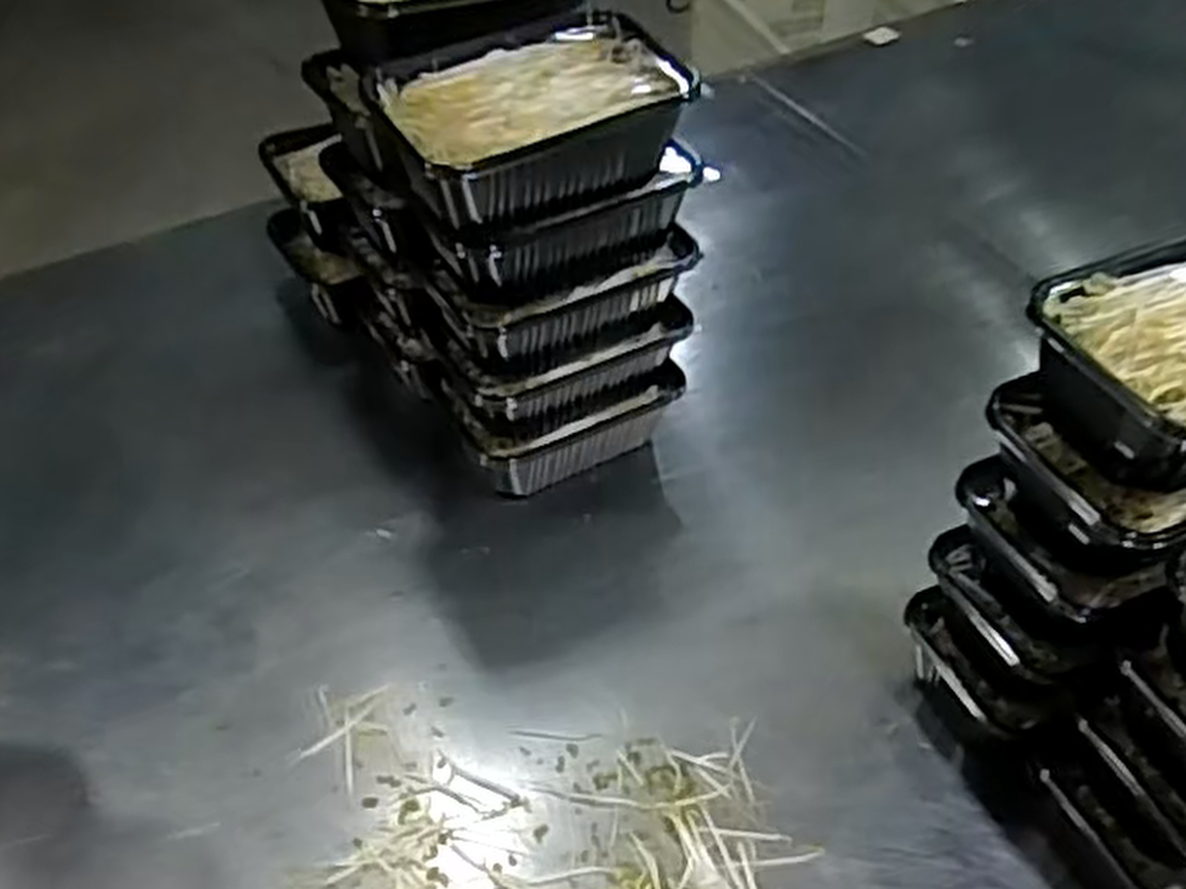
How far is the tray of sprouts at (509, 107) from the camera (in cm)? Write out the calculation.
Opposite edges: (398, 166), (698, 81)
Physical span ≈ 18.9 cm
Span in the image = √((698 - 398)² + (166 - 81)²) = 312 px
Focal length ≈ 1080 px
Distance from the camera = focal length × physical span / span in the image = 1080 × 18.9 / 312 = 65.4 cm
